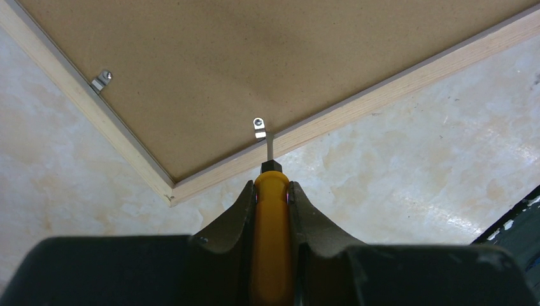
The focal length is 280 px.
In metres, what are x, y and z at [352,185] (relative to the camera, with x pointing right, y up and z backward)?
(0.069, -0.029, -0.243)

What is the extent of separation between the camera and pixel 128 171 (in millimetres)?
241

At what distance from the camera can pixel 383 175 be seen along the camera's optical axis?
0.237m

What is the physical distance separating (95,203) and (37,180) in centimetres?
5.2

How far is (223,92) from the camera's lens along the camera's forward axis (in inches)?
7.73

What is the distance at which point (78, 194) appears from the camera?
0.253 m

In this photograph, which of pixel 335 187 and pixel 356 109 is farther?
pixel 335 187

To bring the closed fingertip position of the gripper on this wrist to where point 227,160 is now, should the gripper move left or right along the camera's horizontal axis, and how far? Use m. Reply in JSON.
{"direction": "left", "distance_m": 0.037}

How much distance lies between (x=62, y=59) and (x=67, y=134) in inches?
2.61

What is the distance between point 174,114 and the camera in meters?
0.206

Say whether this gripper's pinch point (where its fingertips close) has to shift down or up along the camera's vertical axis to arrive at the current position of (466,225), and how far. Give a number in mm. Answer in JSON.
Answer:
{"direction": "down", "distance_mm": 51}

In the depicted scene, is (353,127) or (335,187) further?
(335,187)

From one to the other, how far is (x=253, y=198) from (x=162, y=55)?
0.128m

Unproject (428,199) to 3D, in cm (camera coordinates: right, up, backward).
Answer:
(14.0, -4.3, -24.9)

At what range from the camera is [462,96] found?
20.2 cm

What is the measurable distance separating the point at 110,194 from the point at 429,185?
0.289 metres

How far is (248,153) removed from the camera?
0.212 meters

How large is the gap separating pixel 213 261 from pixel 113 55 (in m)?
0.194

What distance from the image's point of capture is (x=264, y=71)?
18.8cm

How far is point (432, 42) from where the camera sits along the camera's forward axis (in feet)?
0.580

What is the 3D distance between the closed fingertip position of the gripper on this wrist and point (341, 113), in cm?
7.8

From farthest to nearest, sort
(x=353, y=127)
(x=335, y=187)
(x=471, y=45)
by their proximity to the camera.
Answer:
(x=335, y=187)
(x=353, y=127)
(x=471, y=45)

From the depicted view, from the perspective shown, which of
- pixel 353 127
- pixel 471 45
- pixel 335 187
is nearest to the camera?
pixel 471 45

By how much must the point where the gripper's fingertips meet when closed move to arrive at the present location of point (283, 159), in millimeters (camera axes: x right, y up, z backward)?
(7, 14, -82)

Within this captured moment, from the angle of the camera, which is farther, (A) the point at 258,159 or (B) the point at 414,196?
(B) the point at 414,196

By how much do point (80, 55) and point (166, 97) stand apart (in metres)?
0.062

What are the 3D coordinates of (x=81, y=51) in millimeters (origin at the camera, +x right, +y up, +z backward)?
(-131, 69, -185)
